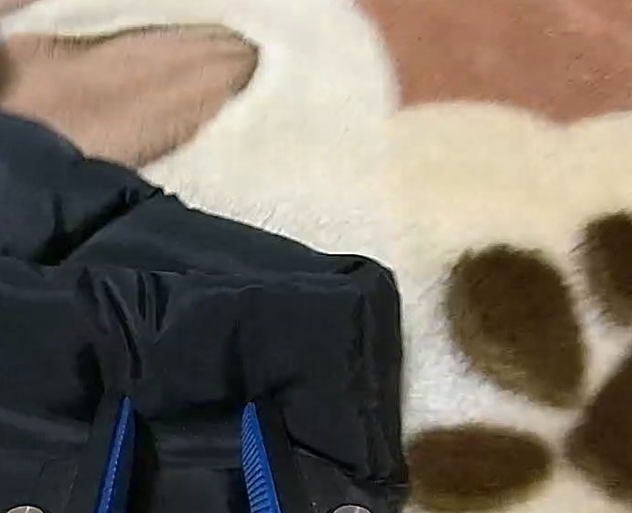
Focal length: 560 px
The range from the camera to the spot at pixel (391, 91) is 7 inches.
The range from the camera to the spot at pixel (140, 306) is 4 inches.
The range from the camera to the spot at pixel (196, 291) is 4 inches.
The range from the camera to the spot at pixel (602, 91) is 7 inches.
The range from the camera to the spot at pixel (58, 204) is 5 inches.
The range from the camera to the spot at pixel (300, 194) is 6 inches.
